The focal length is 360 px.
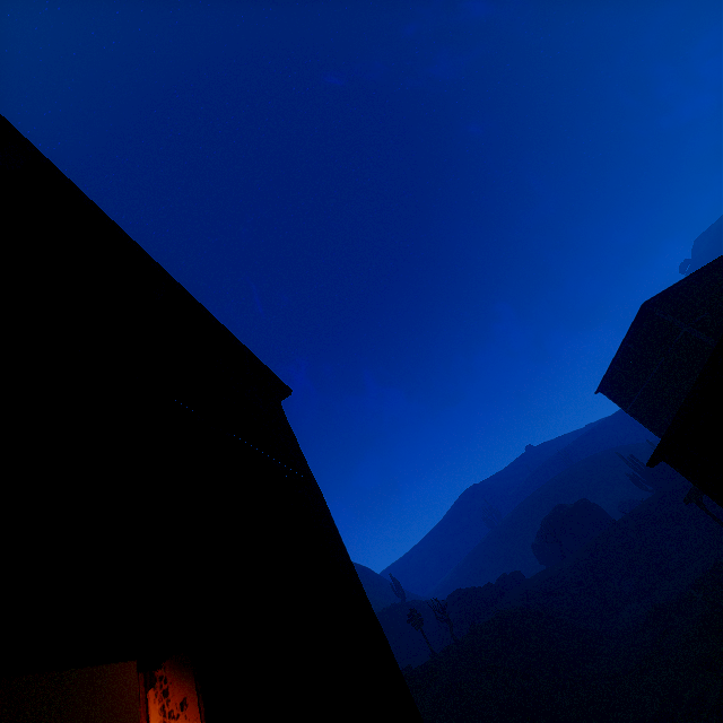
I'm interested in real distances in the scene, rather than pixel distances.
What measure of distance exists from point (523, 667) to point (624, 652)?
5693 mm

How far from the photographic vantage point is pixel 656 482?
42000 mm

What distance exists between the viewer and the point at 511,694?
19.2m

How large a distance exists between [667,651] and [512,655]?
8.57 metres

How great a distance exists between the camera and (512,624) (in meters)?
26.2

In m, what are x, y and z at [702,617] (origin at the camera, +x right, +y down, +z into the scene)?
(17.00, 12.77, 18.05)

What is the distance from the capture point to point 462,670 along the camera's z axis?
21.7 metres

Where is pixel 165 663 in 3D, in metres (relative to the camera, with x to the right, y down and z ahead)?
(-0.93, 1.43, 1.71)

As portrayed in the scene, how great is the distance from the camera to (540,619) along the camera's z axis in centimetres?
2662

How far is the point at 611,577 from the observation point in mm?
32812

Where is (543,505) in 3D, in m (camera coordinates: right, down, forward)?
(34.35, 27.12, 68.06)

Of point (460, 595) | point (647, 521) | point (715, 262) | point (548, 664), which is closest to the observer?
point (715, 262)

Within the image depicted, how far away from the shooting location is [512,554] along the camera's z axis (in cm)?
6812

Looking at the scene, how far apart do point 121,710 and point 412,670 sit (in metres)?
27.6

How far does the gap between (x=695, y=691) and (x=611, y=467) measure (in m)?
62.1

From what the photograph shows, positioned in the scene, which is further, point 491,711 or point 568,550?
point 568,550

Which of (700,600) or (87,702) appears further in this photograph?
(700,600)

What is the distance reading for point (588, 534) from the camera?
145ft

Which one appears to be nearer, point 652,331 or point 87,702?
point 87,702

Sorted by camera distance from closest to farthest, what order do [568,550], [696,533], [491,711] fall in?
[491,711], [696,533], [568,550]

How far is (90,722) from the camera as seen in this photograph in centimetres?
468

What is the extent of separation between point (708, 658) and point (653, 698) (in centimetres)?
311

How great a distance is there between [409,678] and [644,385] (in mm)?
22929
